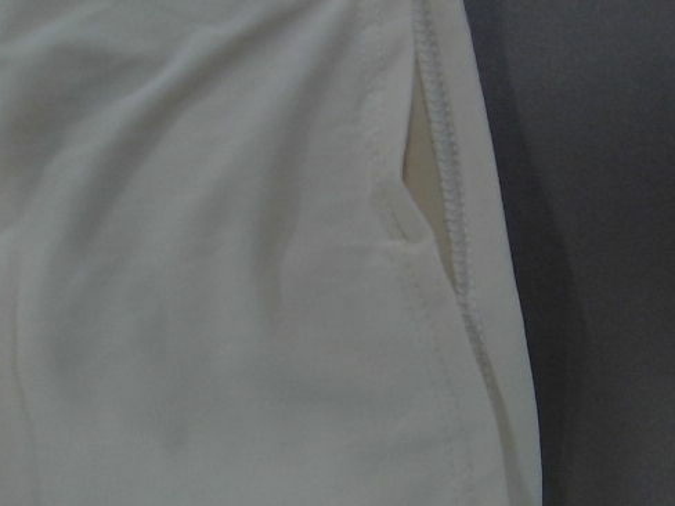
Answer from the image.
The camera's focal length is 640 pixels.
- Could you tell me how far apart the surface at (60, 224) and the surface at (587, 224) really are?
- 190 mm
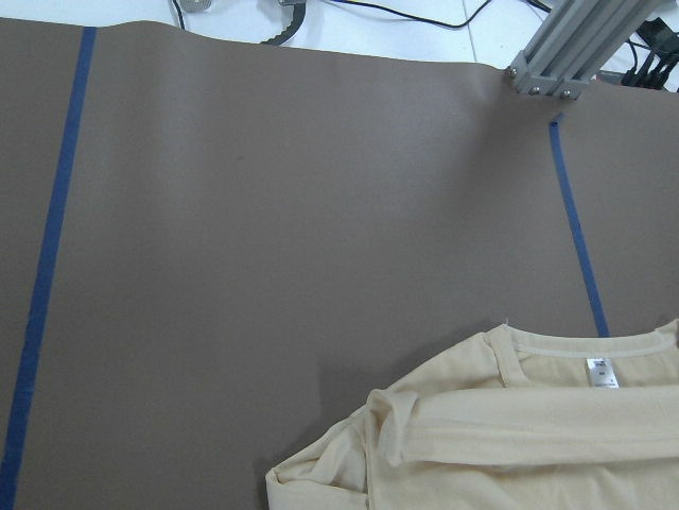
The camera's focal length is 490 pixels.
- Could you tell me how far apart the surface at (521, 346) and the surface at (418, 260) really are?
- 97 mm
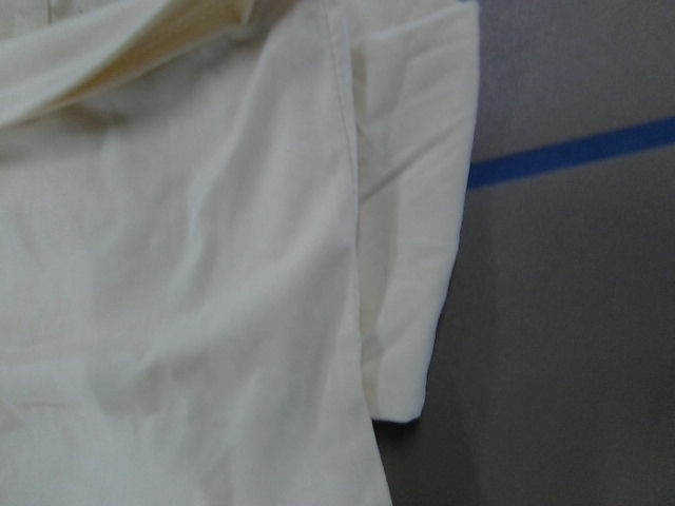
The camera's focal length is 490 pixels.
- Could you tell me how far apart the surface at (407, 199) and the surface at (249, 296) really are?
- 71 mm
